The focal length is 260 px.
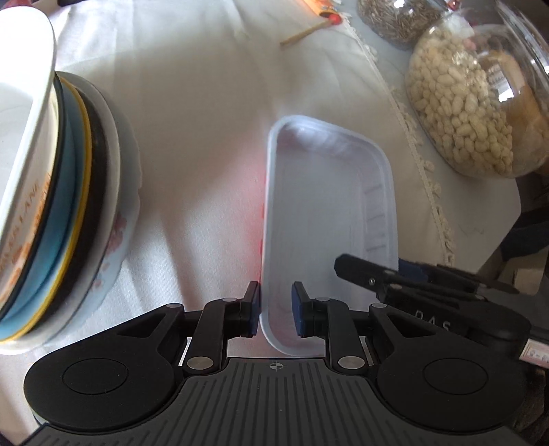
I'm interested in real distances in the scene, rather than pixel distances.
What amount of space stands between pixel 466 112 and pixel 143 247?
0.368 metres

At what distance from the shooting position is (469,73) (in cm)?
20.7

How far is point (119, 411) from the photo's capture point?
0.037 meters

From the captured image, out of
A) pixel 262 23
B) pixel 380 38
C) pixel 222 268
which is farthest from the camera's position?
pixel 380 38

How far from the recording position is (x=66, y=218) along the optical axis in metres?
0.083

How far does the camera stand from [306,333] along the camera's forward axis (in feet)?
0.338

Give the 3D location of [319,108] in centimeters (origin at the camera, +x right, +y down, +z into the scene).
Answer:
(4.6, -12.3, 24.6)

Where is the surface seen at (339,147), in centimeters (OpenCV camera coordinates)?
(5.5, -6.8, 20.9)

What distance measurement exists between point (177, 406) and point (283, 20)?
15.26 inches

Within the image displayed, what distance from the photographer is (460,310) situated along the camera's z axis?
93 millimetres

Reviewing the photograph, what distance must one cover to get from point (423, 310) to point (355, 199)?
0.424 ft

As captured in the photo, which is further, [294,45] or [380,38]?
[380,38]

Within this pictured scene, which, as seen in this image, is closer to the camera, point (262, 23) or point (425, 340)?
point (425, 340)

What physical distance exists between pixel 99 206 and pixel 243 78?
187 mm

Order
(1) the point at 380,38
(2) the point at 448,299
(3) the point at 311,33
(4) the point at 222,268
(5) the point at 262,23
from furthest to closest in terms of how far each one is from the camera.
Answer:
(1) the point at 380,38, (3) the point at 311,33, (5) the point at 262,23, (4) the point at 222,268, (2) the point at 448,299

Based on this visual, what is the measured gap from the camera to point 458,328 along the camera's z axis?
0.090 meters

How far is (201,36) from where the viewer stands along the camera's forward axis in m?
0.214

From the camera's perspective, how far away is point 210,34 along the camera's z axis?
0.716 feet

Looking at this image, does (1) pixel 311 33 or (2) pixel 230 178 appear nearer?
(2) pixel 230 178

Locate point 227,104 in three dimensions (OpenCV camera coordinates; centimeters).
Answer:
(-4.2, -10.9, 20.9)

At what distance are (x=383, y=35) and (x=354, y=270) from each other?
17.07 inches

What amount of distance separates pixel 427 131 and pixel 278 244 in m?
0.293

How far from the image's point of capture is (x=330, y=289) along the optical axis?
0.197 m
